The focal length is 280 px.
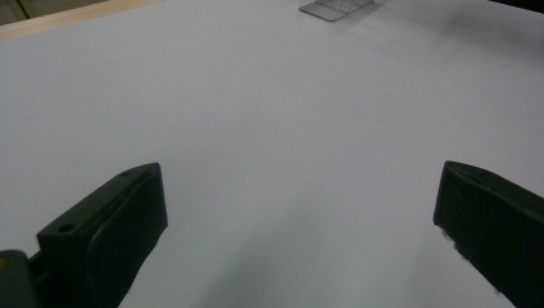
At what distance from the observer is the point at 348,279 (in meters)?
0.145

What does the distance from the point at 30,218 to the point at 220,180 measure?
107 millimetres

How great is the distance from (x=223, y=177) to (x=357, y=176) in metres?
0.091

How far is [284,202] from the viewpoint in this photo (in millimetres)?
174

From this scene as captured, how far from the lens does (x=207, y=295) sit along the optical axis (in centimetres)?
13.5

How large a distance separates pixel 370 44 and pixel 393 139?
0.163 m

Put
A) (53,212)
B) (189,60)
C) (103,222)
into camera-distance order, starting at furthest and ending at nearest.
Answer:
(189,60) > (53,212) > (103,222)

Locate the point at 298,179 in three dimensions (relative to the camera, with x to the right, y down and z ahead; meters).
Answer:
(0.017, 0.017, 0.187)

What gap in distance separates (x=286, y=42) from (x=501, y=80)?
0.765ft

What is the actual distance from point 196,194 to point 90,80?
16.2 cm

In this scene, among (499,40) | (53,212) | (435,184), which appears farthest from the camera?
(499,40)

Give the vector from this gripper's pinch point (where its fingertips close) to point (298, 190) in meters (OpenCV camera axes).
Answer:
(0.007, 0.016, 0.067)

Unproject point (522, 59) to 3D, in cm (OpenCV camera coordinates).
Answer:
(29.8, -11.2, 32.8)

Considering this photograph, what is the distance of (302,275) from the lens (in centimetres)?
14.5

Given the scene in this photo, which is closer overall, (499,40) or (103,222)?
(103,222)

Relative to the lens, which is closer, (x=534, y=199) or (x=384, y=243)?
(x=534, y=199)

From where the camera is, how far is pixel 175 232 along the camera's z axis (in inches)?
6.12

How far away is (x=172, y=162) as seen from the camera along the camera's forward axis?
18.9 cm

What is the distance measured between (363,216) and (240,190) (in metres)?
0.078

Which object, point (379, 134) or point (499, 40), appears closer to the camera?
point (379, 134)

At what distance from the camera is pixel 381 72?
0.944 feet

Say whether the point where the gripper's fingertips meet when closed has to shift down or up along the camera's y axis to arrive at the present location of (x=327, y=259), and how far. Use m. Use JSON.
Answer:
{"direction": "down", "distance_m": 0.050}

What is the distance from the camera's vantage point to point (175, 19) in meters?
0.337

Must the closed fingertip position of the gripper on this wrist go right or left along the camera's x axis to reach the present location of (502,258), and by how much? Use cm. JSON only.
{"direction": "right", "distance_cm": 4.7}

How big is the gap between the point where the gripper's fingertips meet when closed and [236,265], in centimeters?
6.6

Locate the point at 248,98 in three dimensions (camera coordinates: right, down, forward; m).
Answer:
(-0.021, -0.049, 0.243)

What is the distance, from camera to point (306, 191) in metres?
0.180
